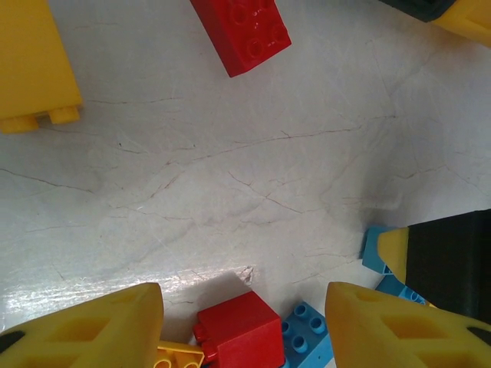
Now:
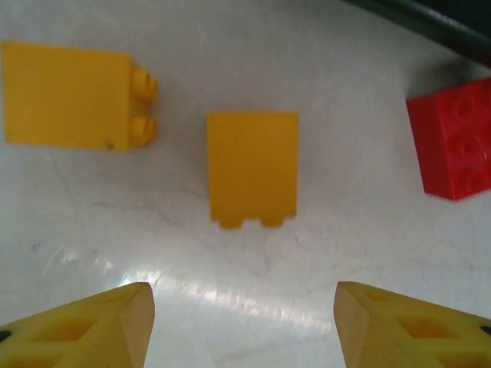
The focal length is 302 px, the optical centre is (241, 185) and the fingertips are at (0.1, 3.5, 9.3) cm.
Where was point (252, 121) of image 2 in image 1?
out of view
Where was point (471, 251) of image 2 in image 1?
[285, 122]
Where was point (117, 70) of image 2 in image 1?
out of view
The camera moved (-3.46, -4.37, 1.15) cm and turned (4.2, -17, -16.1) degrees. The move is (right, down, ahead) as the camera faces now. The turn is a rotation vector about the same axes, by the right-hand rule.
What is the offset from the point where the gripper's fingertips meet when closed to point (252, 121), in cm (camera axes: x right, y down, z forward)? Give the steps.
Match in image 1: out of view, so can't triangulate
Estimated depth ≈ 10.2 cm
Right of the camera = (x - centre x) × depth / focal length = (252 - 241) × 10.2 / 302 = 0.4 cm
Down from the camera = (y - centre y) × depth / focal length = (121 - 185) × 10.2 / 302 = -2.2 cm
Offset = (right, down, depth) - fingertips = (0.4, -2.2, 10.2) - (0.1, 3.5, 9.3) = (0.3, -5.7, 0.9) cm
If I closed now, would that point be between the fingertips? no
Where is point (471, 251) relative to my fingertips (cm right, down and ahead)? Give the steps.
Match in image 1: (285, 122)
Lens distortion: small
With the camera's turn undone = (285, 122) rotated by (-4.2, 17, 16.1) degrees = (396, 169)
Parallax in y = 169 - 251 = -82 px
Pixels from centre = 169 - 185 = -16 px
Depth = (focal length × move down - pixels from centre × move ahead) / parallax = (302 × (-4.37) - (-16) × 1.15) / (-82) = (-1319.74 - (-18.4)) / (-82) = -1301.34 / (-82) = 15.9 cm
Right of the camera ≈ 12.3 cm
Down from the camera ≈ 3.6 cm
Offset = (right, down, depth) - fingertips = (12.3, 3.6, 15.9) - (0.1, 3.5, 9.3) = (12.2, 0.1, 6.6) cm
If I closed now, would that point be between the fingertips? no
